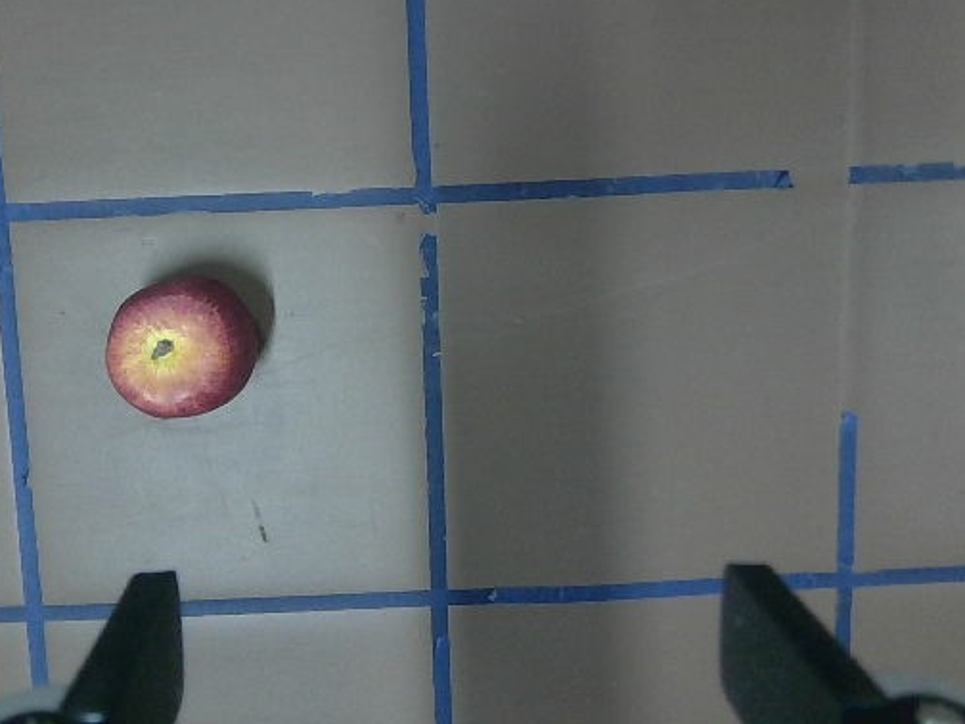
| the apple at <182, 339> measured width | 3.1 inches |
| measured depth of the apple at <182, 339> | 17.7 inches |
